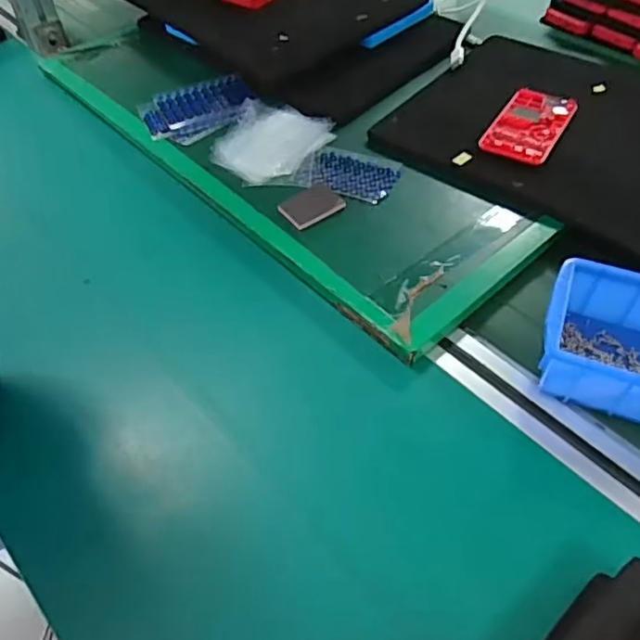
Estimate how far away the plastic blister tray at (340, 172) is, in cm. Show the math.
Edges: (303, 163), (394, 186)
True span ≈ 8.8 cm
Span in pixels = √((394 - 303)² + (186 - 163)²) = 94 px
Focal length ≈ 590 px
Depth = focal length × true span / span in pixels = 590 × 8.8 / 94 = 55.2 cm
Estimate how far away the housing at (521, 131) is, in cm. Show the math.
Edges: (478, 147), (576, 102)
True span ≈ 10.5 cm
Span in pixels = √((576 - 478)² + (147 - 102)²) = 108 px
Depth = focal length × true span / span in pixels = 590 × 10.5 / 108 = 57.4 cm
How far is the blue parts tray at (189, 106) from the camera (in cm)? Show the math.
Edges: (149, 132), (245, 84)
True span ≈ 11.4 cm
Span in pixels = √((245 - 149)² + (132 - 84)²) = 107 px
Depth = focal length × true span / span in pixels = 590 × 11.4 / 107 = 62.9 cm
